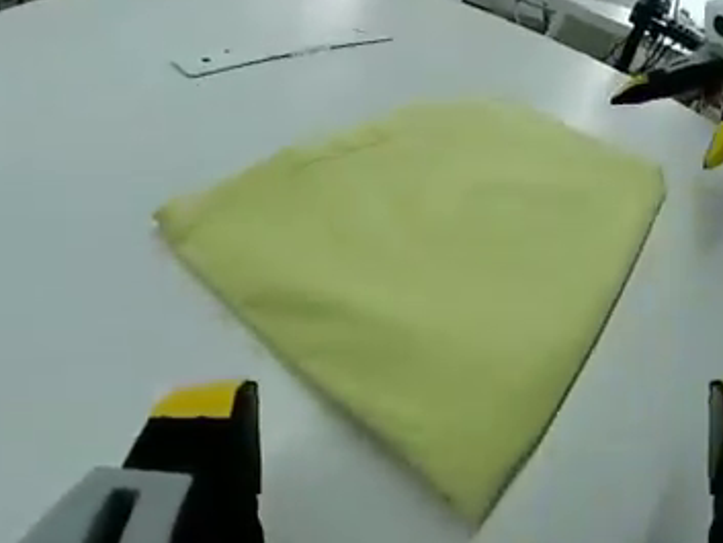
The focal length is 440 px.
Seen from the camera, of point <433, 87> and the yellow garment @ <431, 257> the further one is point <433, 87>.
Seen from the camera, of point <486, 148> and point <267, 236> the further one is point <486, 148>.
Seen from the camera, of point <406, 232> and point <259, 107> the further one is point <259, 107>.
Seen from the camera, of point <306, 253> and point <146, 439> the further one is point <306, 253>.
